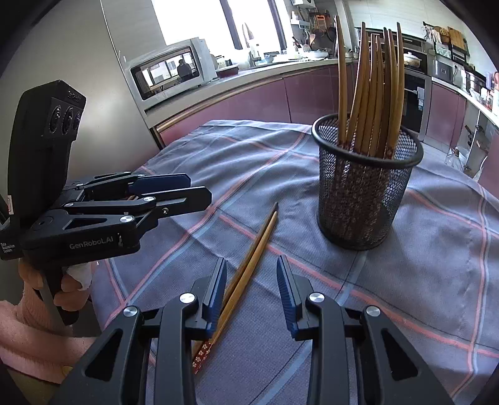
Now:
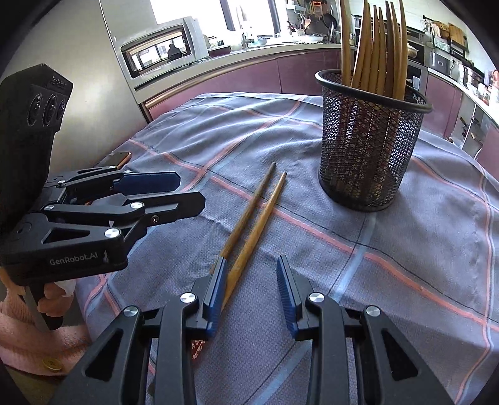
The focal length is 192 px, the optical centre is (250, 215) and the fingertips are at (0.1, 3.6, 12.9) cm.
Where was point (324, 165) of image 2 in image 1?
[321, 208]
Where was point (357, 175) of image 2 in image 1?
[350, 219]
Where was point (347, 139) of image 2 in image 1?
[342, 187]
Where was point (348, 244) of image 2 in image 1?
[338, 282]
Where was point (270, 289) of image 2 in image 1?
[268, 319]
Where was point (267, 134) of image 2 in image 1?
[272, 171]
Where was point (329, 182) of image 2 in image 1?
[325, 224]
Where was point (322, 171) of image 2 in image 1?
[320, 213]
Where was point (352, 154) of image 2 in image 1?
[346, 200]
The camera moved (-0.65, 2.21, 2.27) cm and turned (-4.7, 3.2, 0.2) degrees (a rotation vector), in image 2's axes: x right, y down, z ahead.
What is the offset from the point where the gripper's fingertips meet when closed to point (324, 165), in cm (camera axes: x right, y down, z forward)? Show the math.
In image 1: (321, 208)
Lens distortion: too large to triangulate
Depth by eye ~ 15.2 cm
Right of the camera ~ 6.4 cm
Down from the camera ~ -4.3 cm
From the fingertips = (right, down, depth) - fingertips = (6.4, -4.3, 15.2) - (0.1, 3.6, 12.9) = (6.3, -7.9, 2.3) cm
Is that point where the fingertips would close? no
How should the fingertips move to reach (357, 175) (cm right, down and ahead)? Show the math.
In image 1: (350, 219)
Lens distortion: too large to triangulate
Depth by eye ~ 12.5 cm
Right of the camera ~ 8.0 cm
Down from the camera ~ -3.0 cm
From the fingertips = (right, down, depth) - fingertips = (8.0, -3.0, 12.5) - (0.1, 3.6, 12.9) = (7.9, -6.6, -0.4) cm
Is that point where the fingertips would close? no
